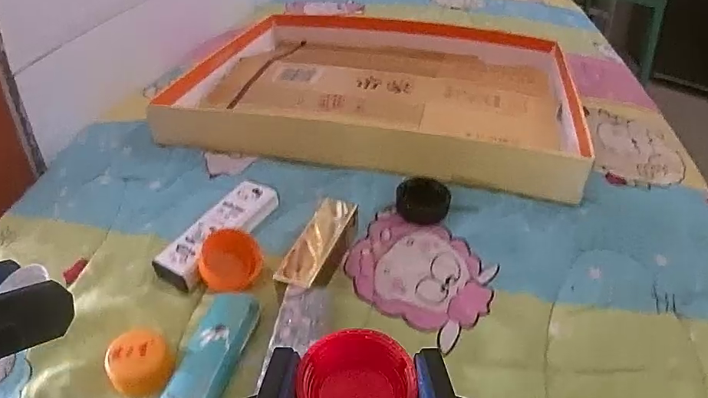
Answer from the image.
Reading the objects left to right like words in a sentence, does the black cap @ (422,200) come after or before the orange cap @ (136,359)?
a) after
b) before
Answer:
a)
If this image were projected onto a thin translucent screen, which side of the black cap @ (422,200) would the orange cap @ (136,359) seem to be on, left or right, to someone standing beside the projector?
a) right
b) left
Answer:
b)
In a depth map where nearer surfaces are rendered brighter, which of the red cap @ (354,379) or the orange cap @ (136,359) would appear darker?
a) the orange cap
b) the red cap
Answer:
a)
To touch the black cap @ (422,200), would the camera have to travel farther than the red cap @ (354,379) is from it?
a) yes
b) no
Answer:
a)
